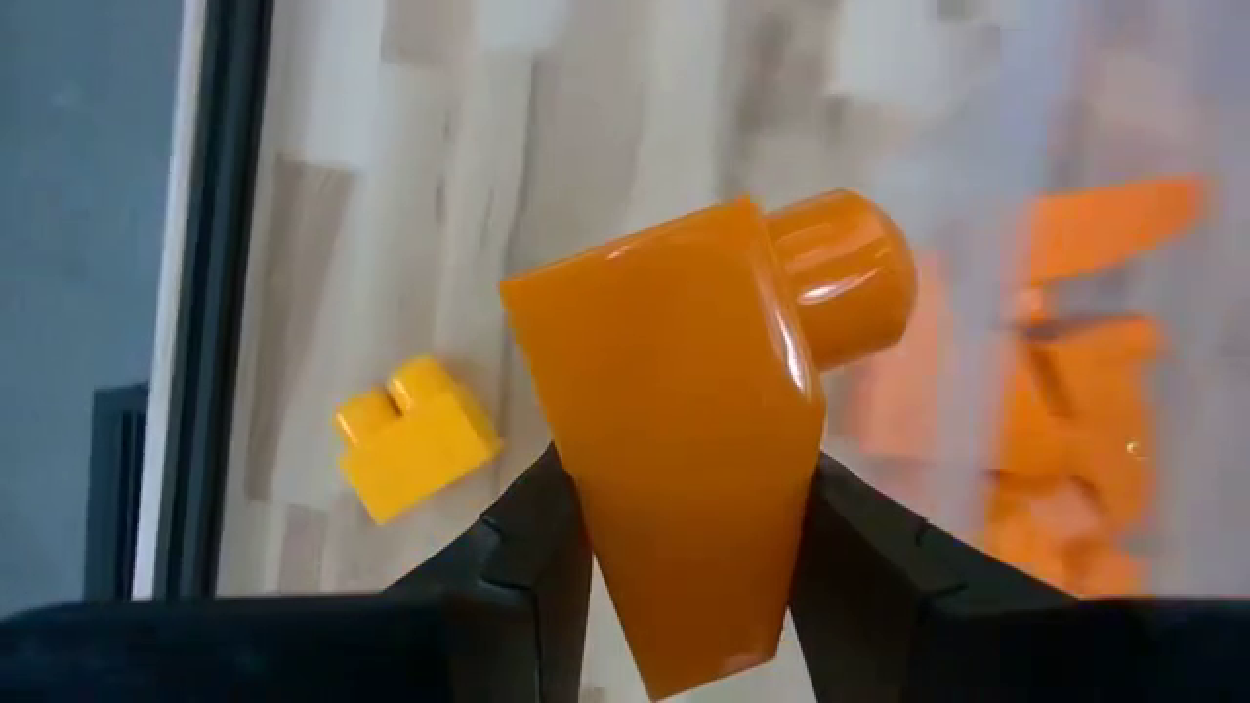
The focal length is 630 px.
gripper opening for the yellow block located at (411, 432): 6.8 cm
distance from the yellow block located at (411, 432) to the round stud located at (838, 276): 24.1 cm
